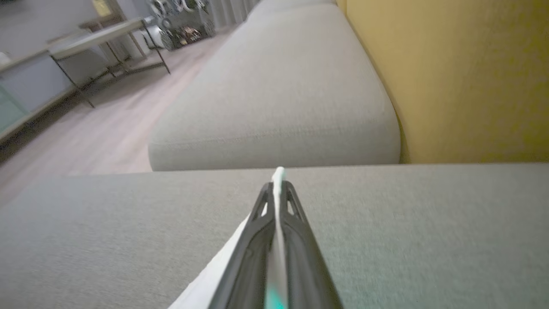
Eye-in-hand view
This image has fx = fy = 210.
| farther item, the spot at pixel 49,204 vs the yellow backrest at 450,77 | spot at pixel 49,204 |
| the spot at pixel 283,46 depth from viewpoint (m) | 0.654 |
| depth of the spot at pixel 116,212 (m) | 0.277 |
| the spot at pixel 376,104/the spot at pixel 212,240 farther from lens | spot at pixel 376,104 |
